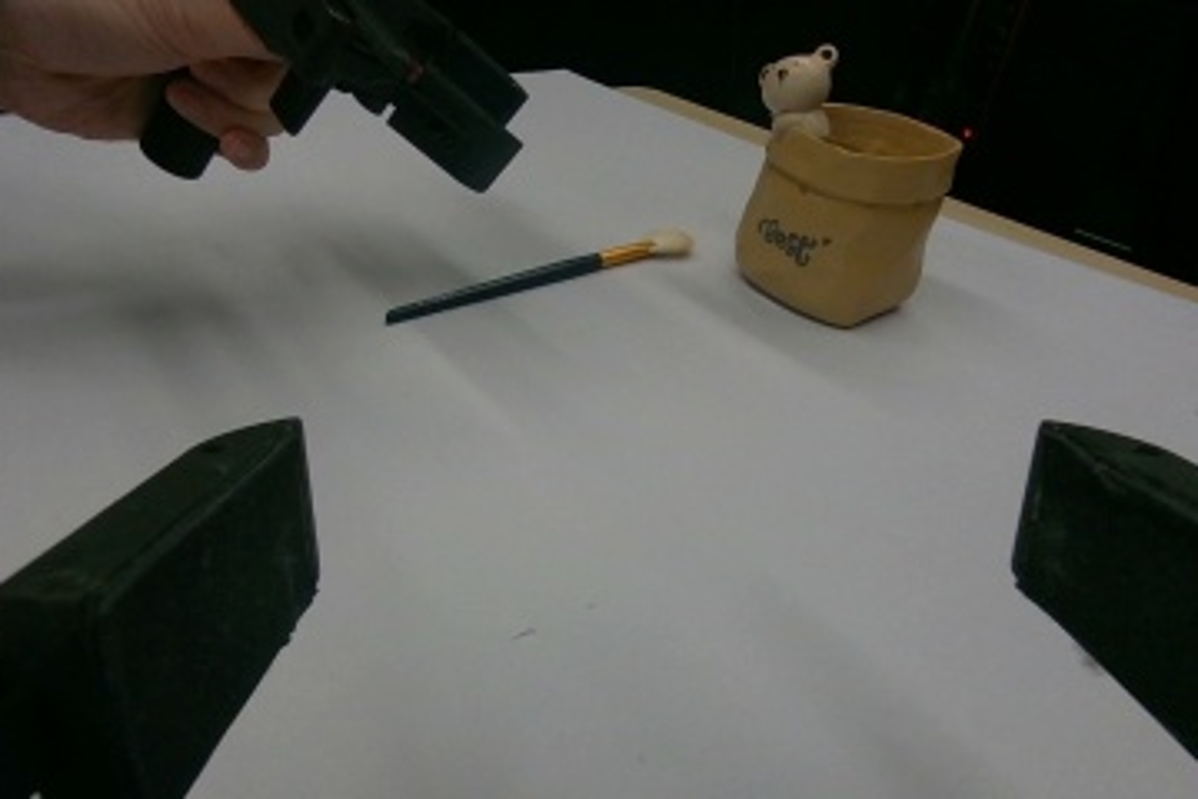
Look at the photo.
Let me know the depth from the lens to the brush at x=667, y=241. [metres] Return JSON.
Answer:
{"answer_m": 0.368}
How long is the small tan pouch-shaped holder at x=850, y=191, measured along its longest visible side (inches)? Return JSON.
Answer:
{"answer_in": 4.0}
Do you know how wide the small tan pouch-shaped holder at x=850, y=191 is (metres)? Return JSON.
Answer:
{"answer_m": 0.073}
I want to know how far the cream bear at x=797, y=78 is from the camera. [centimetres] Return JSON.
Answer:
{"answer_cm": 29.2}
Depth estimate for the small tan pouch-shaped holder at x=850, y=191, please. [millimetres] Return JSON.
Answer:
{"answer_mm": 287}
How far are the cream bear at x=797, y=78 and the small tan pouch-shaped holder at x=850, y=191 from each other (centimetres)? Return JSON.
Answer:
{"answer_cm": 5.2}
